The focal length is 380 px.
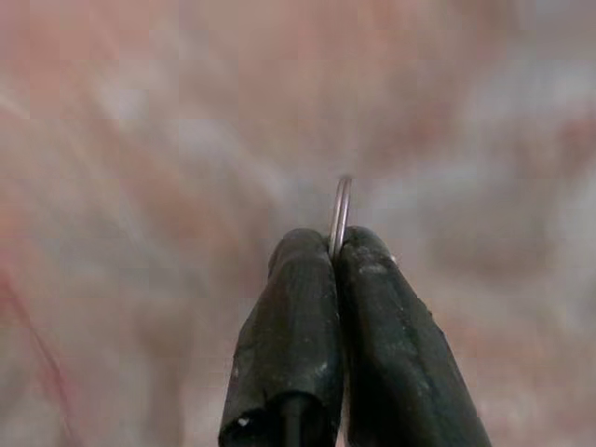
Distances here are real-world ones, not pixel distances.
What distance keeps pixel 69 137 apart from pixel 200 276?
6.7cm

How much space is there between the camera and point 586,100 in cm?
12.1

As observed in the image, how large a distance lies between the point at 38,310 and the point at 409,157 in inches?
6.12

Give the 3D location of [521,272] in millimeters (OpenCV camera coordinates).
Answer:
(102, 25, 169)

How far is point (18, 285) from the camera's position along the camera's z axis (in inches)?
5.62

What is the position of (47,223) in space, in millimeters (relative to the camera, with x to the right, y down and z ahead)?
(-85, 2, 128)

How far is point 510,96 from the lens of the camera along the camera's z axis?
0.12m

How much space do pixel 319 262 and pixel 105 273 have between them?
105mm

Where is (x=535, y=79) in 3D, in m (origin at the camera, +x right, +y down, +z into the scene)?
(0.073, -0.042, 0.115)

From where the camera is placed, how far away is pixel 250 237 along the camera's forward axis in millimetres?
139

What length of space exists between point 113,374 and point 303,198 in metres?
0.14

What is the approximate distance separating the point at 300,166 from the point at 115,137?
5.7 centimetres

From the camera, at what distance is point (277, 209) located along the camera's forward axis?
0.13 metres

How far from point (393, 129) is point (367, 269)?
0.06m

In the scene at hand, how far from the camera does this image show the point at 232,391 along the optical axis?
60 millimetres

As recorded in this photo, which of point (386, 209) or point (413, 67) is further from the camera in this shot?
point (386, 209)

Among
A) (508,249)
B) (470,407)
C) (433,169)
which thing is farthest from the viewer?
(508,249)

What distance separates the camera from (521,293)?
0.18 metres

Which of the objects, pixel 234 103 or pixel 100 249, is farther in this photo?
pixel 100 249

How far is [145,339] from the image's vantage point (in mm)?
170

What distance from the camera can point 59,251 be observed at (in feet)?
0.44

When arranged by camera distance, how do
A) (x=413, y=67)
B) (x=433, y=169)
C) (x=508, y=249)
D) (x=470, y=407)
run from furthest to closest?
(x=508, y=249) > (x=433, y=169) > (x=413, y=67) > (x=470, y=407)

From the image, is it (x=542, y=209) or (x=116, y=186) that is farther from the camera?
(x=542, y=209)
